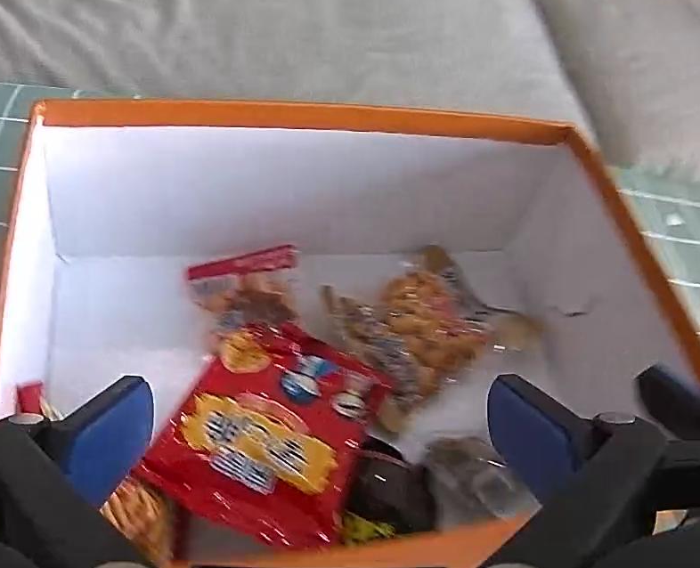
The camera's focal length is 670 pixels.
[request] Please tell me the depth of the spot at (x=556, y=542) as seen from the camera. Report lengths in mm. A rough figure will do. Reply in plain English.
[reply] The camera is 70 millimeters from the spot at (x=556, y=542).
[request] Give the depth of the spot at (x=466, y=452) relative to the camera. Report lengths in mm. A rough figure will do. Reply in plain English.
[reply] I'd estimate 320 millimeters.
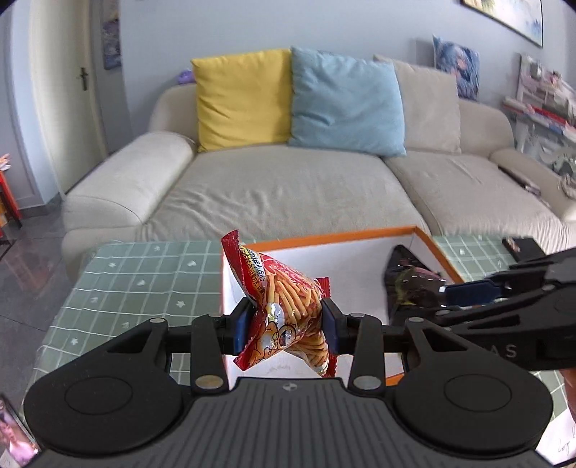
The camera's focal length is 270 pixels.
[request] Please tell me the depth of the spot at (x=167, y=111) as seen from the camera. Report lengths in mm. A rough figure will do. Reply in plain English.
[reply] The camera is 1028 millimeters from the spot at (x=167, y=111).
[request] Give the depth of the spot at (x=200, y=40) relative to the camera. Report lengths in mm. A rough figure will do. Reply in plain English.
[reply] I'd estimate 1003 millimeters.
